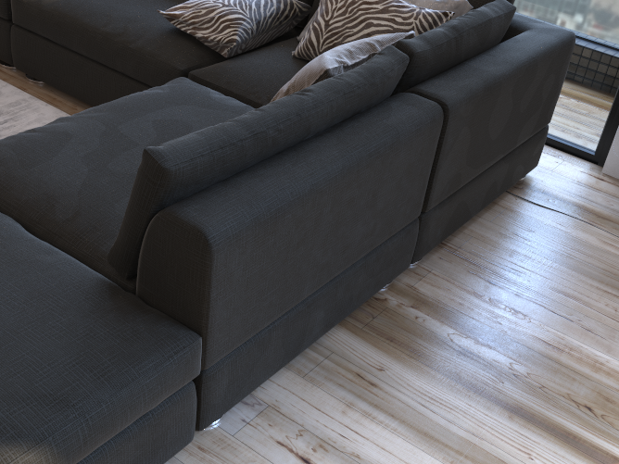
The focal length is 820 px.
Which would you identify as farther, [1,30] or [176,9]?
[1,30]

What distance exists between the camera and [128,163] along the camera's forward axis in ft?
7.22

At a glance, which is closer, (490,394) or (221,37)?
(490,394)

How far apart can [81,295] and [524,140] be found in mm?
1836

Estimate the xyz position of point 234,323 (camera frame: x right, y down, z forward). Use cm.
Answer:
(-16, 20, 180)

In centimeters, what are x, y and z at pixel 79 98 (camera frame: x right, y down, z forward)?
(-91, -53, 326)

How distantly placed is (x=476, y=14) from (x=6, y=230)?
62.2 inches

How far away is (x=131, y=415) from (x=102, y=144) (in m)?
0.94

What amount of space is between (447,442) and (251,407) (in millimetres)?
489

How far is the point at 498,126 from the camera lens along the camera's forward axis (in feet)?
8.79

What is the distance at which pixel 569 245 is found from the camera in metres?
2.87

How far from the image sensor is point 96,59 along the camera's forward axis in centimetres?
311

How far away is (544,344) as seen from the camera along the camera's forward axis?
2.38 m

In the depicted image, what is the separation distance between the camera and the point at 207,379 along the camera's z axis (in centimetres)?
181

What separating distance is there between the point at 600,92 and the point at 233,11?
151 cm

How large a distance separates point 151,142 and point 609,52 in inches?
76.4

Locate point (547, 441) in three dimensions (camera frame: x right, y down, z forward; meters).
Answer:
(0.60, 0.53, 2.05)

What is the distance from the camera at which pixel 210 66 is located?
9.50 ft

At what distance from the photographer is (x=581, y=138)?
3476mm

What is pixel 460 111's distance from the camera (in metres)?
2.36

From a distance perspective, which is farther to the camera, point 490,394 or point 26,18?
point 26,18

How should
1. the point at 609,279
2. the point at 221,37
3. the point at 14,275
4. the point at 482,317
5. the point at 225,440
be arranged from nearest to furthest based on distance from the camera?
the point at 14,275 < the point at 225,440 < the point at 482,317 < the point at 609,279 < the point at 221,37

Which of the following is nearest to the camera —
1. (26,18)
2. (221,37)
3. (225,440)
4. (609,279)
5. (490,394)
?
(225,440)
